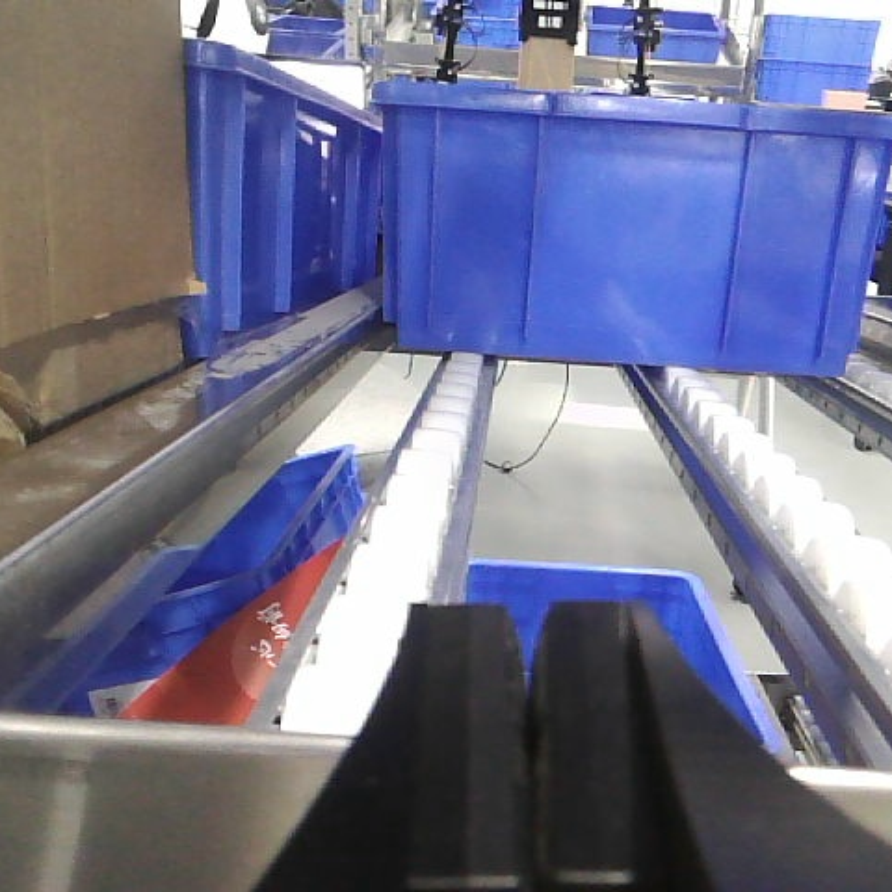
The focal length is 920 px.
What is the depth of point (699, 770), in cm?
7.7
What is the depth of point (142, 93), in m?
0.408
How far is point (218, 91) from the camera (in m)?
0.464
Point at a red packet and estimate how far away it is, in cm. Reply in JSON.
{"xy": [229, 649], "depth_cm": 79.9}
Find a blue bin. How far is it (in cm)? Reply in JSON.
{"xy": [640, 223], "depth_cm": 61.4}
